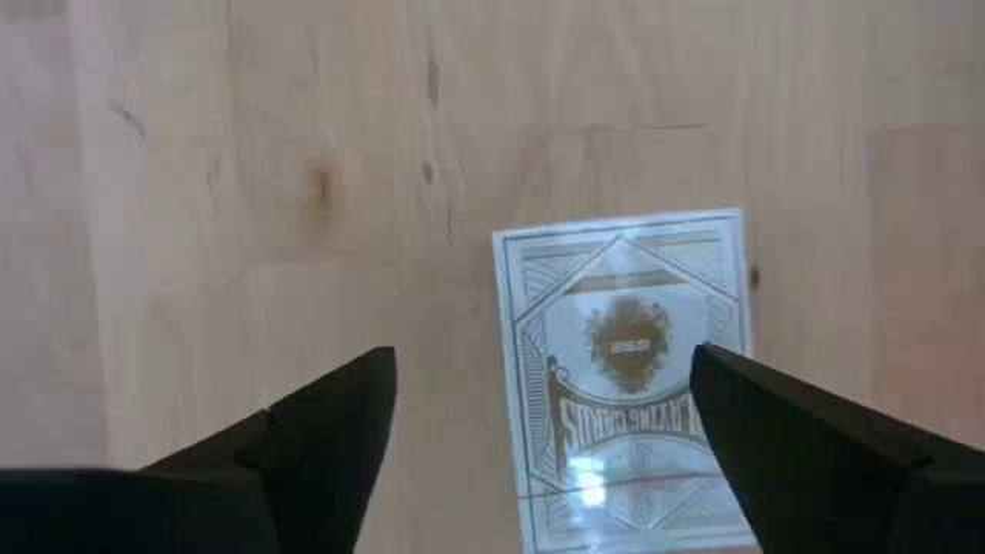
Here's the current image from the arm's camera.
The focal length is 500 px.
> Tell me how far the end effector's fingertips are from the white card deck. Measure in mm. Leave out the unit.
50
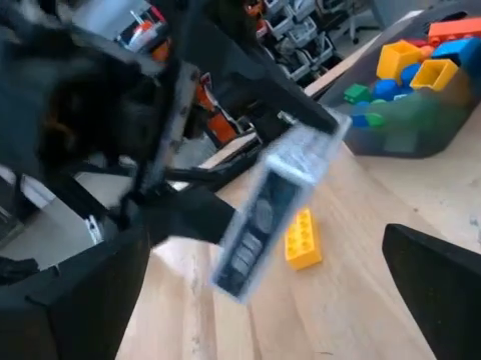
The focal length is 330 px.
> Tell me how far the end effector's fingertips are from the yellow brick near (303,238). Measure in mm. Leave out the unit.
241
